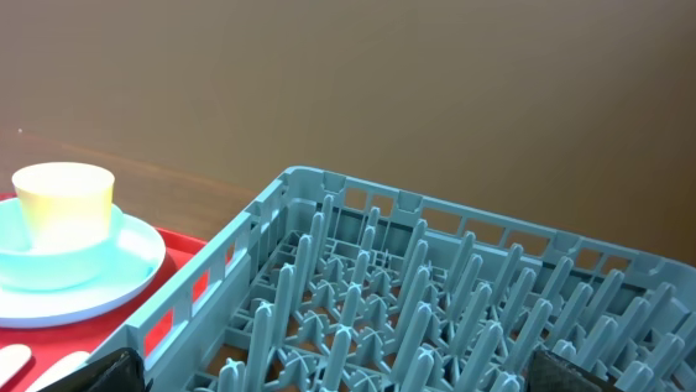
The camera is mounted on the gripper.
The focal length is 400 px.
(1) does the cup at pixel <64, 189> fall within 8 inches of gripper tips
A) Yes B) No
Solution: B
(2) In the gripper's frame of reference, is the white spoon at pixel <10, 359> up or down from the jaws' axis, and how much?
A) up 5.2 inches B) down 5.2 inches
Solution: B
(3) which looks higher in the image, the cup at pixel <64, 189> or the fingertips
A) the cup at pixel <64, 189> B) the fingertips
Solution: A
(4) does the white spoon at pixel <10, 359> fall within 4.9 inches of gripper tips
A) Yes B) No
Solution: B
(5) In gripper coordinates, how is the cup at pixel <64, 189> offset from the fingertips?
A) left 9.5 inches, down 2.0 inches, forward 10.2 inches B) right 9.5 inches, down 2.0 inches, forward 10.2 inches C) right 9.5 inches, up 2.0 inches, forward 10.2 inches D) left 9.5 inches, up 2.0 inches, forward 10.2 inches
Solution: A
